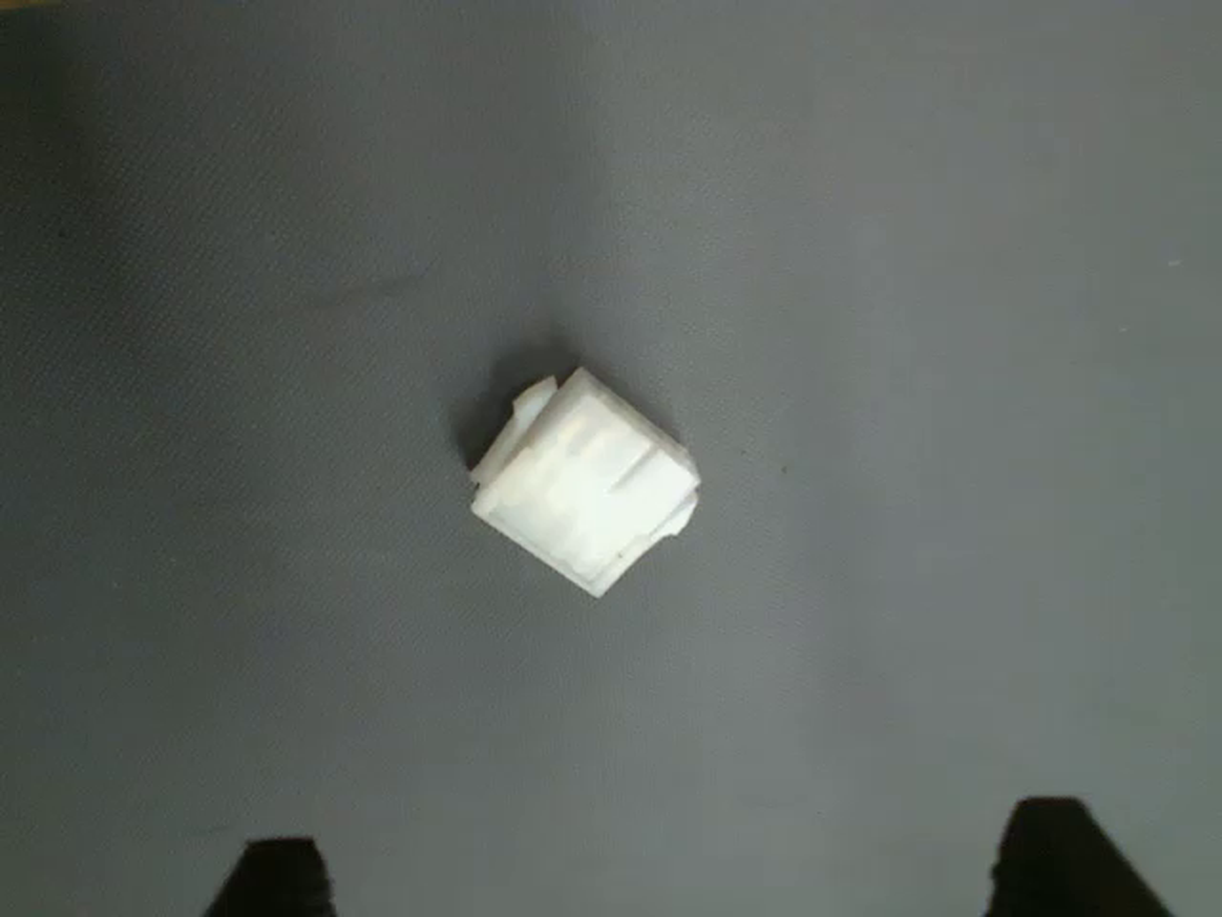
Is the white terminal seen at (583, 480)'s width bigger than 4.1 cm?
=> No
